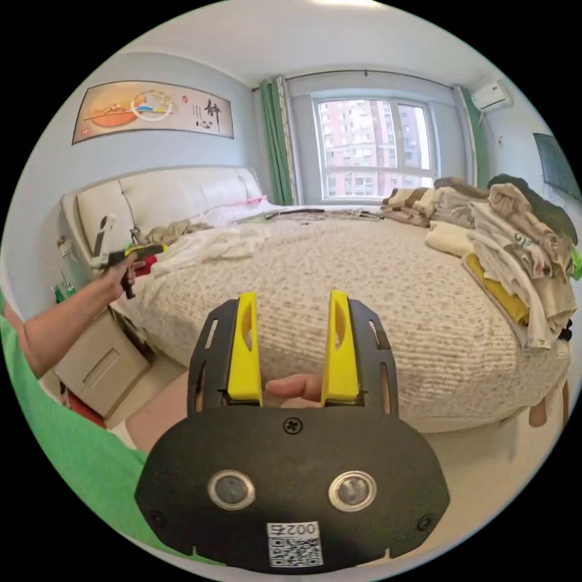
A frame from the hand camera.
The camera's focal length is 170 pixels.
Input: Depth-wise, which is further back, the spot at pixel (207, 274) or the spot at pixel (204, 152)?
[A] the spot at pixel (207, 274) [B] the spot at pixel (204, 152)
Output: B
Input: How far is the spot at pixel (421, 216) located from the spot at pixel (419, 391)?
[A] 184 centimetres [B] 121 centimetres
Output: B
Input: Please determine whether the spot at pixel (358, 177) is closer to the camera than the spot at pixel (419, 391).
[A] No [B] Yes
Output: A
Input: Checking: how far is the spot at pixel (250, 171) from my camera right now?
[A] 454 centimetres [B] 233 centimetres
Output: B
Input: Estimate the distance that separates the spot at pixel (377, 158) and the spot at pixel (207, 274).
[A] 216 centimetres [B] 365 centimetres [C] 128 centimetres
Output: B
Input: Need the farther of the spot at pixel (377, 158) and the spot at pixel (421, 216) from the camera.
[A] the spot at pixel (377, 158) [B] the spot at pixel (421, 216)
Output: A
Input: Measure the straight-line distance from the spot at pixel (358, 177) to the spot at pixel (204, 152).
[A] 159 centimetres [B] 93 centimetres [C] 273 centimetres [D] 54 centimetres
Output: C
